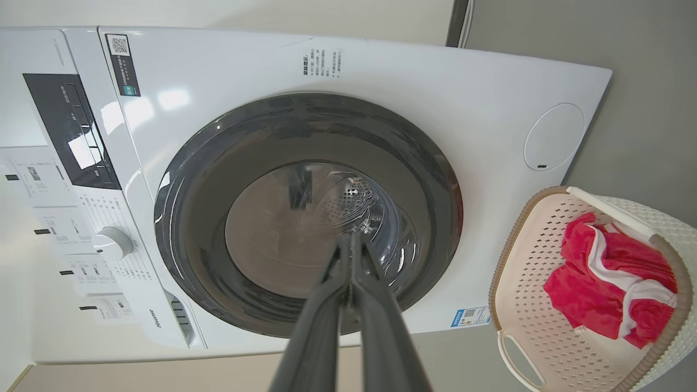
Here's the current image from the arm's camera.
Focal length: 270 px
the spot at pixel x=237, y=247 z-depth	46.4 cm
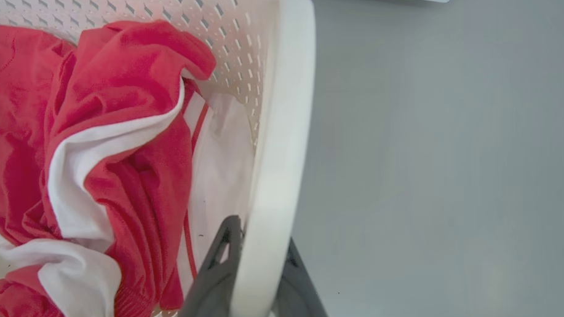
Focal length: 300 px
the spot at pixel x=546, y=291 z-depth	21.0 cm
